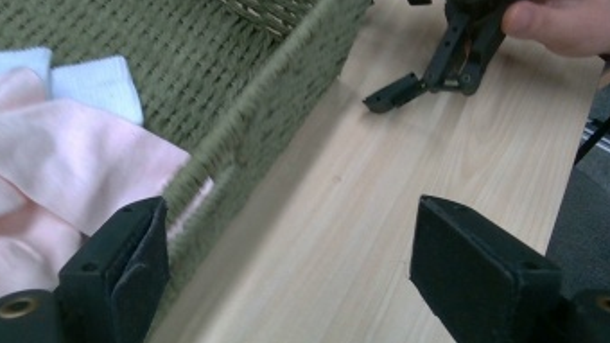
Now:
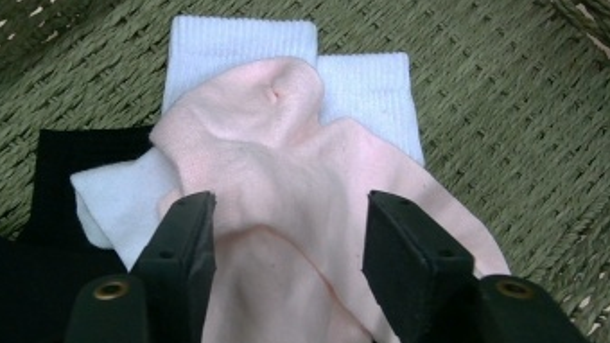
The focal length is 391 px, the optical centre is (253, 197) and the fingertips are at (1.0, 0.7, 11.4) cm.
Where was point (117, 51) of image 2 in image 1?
out of view
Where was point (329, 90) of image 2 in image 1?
[64, 89]
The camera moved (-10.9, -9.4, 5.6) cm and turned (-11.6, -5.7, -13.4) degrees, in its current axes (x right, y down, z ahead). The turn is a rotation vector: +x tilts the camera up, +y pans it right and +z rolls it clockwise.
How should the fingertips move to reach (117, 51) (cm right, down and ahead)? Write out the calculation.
In image 1: out of view, so can't triangulate
Depth ≈ 18.9 cm
Right of the camera = (x - centre x) * depth / focal length = (117 - 253) * 18.9 / 391 = -6.6 cm
Down from the camera = (y - centre y) * depth / focal length = (51 - 197) * 18.9 / 391 = -7.1 cm
Offset = (right, down, depth) - fingertips = (-6.6, -7.1, 18.9) - (1.0, 0.7, 11.4) = (-7.6, -7.8, 7.5) cm
Is that point where the fingertips would close? no
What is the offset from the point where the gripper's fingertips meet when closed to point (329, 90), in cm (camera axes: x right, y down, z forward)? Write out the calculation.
In image 1: (64, 89)
Lens distortion: small
Corrected for the turn = (64, 89) rotated by (11.6, 5.7, 13.4) degrees = (136, -35)
Disparity in x = 136 - 329 = -193 px
Pixels from centre = 136 - 253 = -117 px
Depth = (focal length * move right - pixels from centre * move ahead) / disparity = (391 * (-10.9) - (-117) * 5.6) / (-193) = (-4261.9 - (-655.2)) / (-193) = -3606.7 / (-193) = 18.7 cm
Right of the camera = (x - centre x) * depth / focal length = (329 - 253) * 18.7 / 391 = 3.6 cm
Down from the camera = (y - centre y) * depth / focal length = (90 - 197) * 18.7 / 391 = -5.1 cm
Offset = (right, down, depth) - fingertips = (3.6, -5.1, 18.7) - (1.0, 0.7, 11.4) = (2.6, -5.8, 7.3) cm
Is that point where the fingertips would close? no
